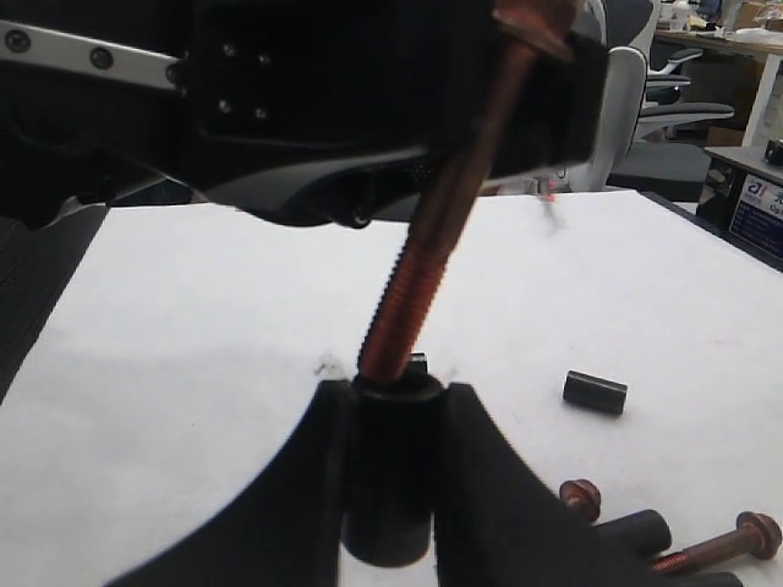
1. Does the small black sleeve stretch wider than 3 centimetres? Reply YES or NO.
NO
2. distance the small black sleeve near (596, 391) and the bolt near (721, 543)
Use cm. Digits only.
10.2
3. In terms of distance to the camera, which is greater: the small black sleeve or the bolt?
small black sleeve
